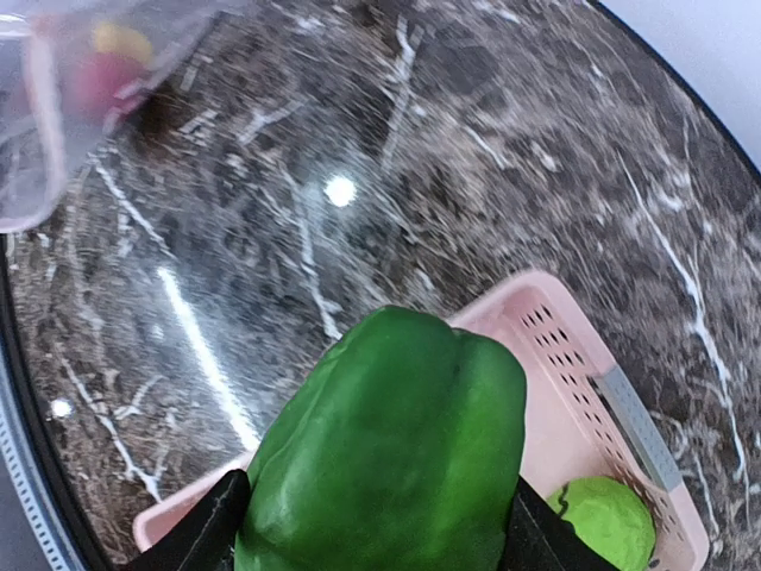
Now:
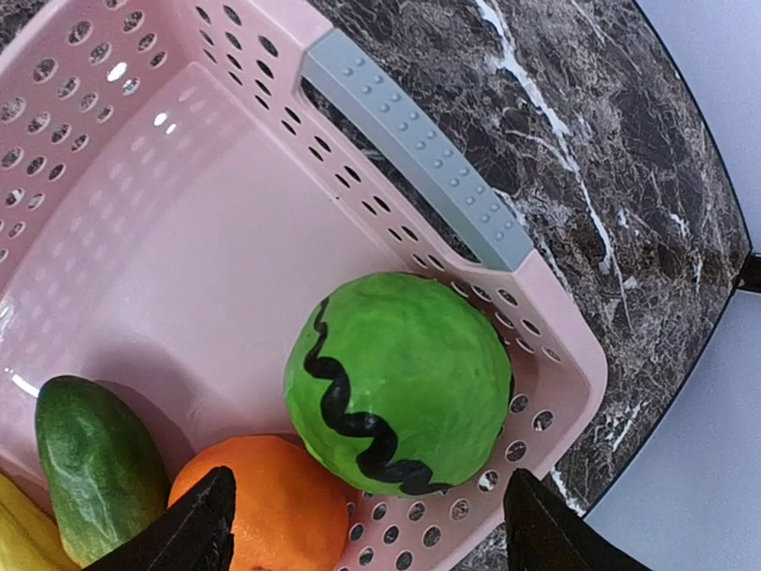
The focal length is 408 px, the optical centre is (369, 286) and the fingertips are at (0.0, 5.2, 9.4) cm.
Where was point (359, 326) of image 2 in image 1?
[585, 507]
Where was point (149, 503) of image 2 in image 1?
out of view
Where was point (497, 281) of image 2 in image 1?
[660, 493]
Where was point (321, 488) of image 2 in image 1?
out of view
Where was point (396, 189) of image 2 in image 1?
[620, 435]
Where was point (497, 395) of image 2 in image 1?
[644, 554]
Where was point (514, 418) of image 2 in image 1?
[648, 570]
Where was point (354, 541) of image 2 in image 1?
out of view
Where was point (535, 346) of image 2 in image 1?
[671, 530]
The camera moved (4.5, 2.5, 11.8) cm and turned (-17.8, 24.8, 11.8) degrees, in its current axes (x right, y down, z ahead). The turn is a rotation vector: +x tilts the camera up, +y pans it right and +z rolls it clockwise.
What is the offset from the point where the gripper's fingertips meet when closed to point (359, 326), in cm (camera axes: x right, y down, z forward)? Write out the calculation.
Match in image 1: (585, 507)
Lens distortion: too large to triangulate
Depth by eye ≈ 11.5 cm
Right of the camera = (x − centre x) × depth / focal length = (359 − 369) × 11.5 / 408 = -0.3 cm
Down from the camera = (y − centre y) × depth / focal length = (326 − 286) × 11.5 / 408 = 1.1 cm
Offset = (right, down, depth) − fingertips = (-0.3, 1.1, 11.5) − (0.0, 5.2, 9.4) = (-0.3, -4.1, 2.1) cm
Would the fingertips close on that exact spot? no
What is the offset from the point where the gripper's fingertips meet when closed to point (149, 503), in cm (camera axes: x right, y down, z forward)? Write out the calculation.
Match in image 1: out of view, so can't triangulate
Depth by eye ≈ 12.9 cm
Right of the camera ≈ -8.7 cm
Down from the camera ≈ 8.6 cm
Offset = (right, down, depth) − fingertips = (-8.7, 8.6, 12.9) − (0.0, 5.2, 9.4) = (-8.7, 3.4, 3.5) cm
Would the fingertips close on that exact spot? no
